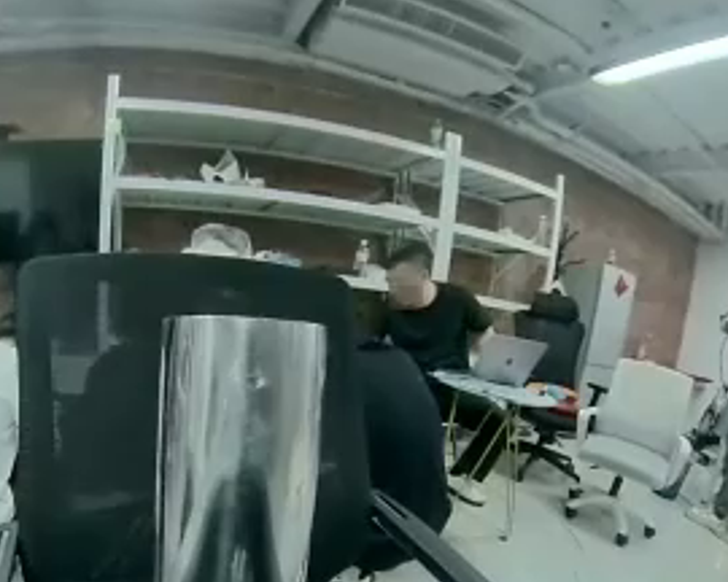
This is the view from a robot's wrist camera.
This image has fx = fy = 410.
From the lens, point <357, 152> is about 2.85 meters away.
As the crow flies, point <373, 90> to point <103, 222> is 2.34 meters.
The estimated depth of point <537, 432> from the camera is 2.68 meters.
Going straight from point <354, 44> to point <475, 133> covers 1.36 meters.
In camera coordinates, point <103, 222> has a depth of 1.87 meters.
